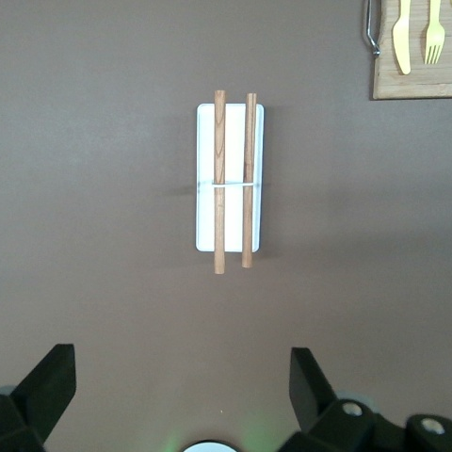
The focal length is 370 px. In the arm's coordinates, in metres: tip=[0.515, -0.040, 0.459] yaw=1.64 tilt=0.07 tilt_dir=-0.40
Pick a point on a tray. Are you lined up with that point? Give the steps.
Tray: at (234, 142)
Where the gripper would land: (209, 225)
Gap right in the image ≈ 0.042 m
Gap up in the image ≈ 0.130 m
Image right, in the arm's axes = (cos(yaw), sin(yaw)) = (cos(1.64), sin(1.64)) = (-0.069, 0.998)
Image up, in the arm's axes = (-sin(yaw), cos(yaw)) = (-0.998, -0.069)
Move = gap right * image right + gap up * image up = 0.042 * (-0.069, 0.998) + 0.130 * (-0.998, -0.069) = (-0.133, 0.033) m
Target = tip + move = (0.515, -0.040) + (-0.133, 0.033) = (0.382, -0.007) m
Distance to move = sqrt((-0.133)^2 + 0.033^2) = 0.137 m
Lined up (within 0.02 m)? 0.137 >= 0.02, so no
